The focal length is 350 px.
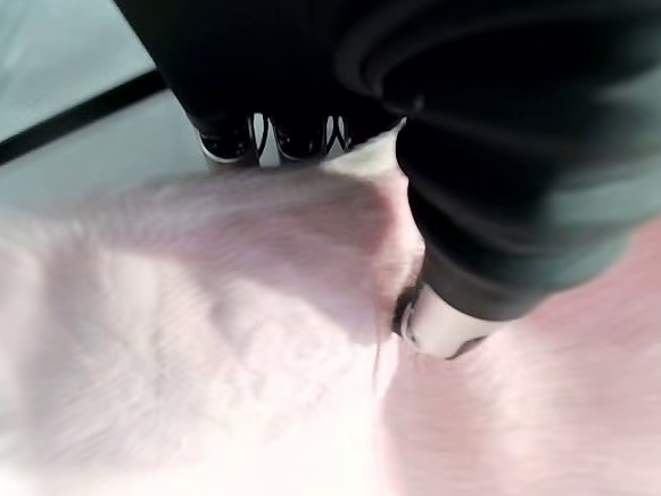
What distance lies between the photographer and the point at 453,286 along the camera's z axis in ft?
0.260

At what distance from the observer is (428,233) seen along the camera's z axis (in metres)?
0.077

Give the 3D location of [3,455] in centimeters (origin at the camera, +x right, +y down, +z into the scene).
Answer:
(-11.8, 7.5, 12.8)

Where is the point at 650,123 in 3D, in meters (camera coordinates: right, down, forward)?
(0.039, -0.015, 0.044)

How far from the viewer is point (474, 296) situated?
77mm

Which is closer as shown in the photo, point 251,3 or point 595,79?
point 595,79

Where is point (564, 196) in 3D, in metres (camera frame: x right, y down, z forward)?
(0.034, -0.007, 0.052)

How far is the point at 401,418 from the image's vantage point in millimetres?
113

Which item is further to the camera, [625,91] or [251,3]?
[251,3]

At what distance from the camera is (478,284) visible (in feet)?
0.238

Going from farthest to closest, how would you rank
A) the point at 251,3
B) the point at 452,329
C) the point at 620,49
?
the point at 452,329
the point at 251,3
the point at 620,49

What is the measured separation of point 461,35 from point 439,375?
3.66 inches

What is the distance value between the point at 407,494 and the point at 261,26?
132mm

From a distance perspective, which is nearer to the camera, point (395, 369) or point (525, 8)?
point (525, 8)

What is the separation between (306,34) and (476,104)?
0.033m

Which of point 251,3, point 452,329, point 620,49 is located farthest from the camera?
point 452,329

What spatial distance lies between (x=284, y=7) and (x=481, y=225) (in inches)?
1.93

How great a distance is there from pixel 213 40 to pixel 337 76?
0.024 metres

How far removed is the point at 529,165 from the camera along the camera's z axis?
53 millimetres

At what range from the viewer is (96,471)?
11.8 centimetres

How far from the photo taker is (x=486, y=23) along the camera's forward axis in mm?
48

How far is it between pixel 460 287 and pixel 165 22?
0.254 ft

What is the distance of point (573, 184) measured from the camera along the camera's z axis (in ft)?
0.167
